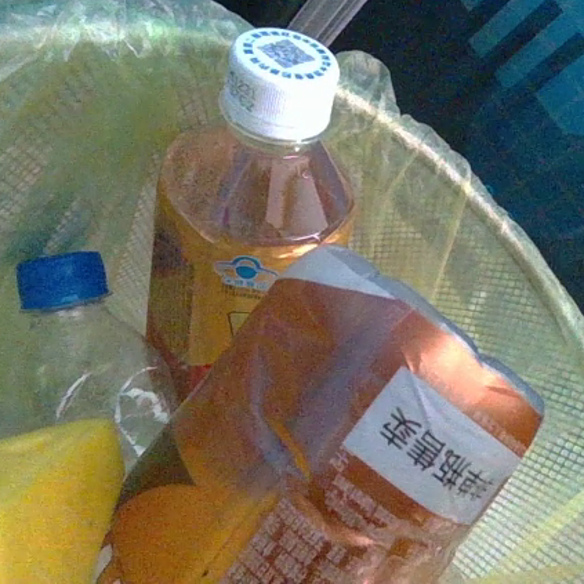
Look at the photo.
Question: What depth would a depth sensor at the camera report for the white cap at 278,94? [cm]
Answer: 13.6cm

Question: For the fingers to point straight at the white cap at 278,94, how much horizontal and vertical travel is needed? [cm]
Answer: left: 2.0cm, up: 4.7cm

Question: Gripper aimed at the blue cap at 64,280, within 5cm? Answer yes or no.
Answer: no

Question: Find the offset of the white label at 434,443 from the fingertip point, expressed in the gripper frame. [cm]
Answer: right: 1.2cm, up: 1.3cm, back: 1.1cm

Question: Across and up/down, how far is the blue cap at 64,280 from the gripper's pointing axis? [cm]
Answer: left: 10.7cm, down: 2.6cm

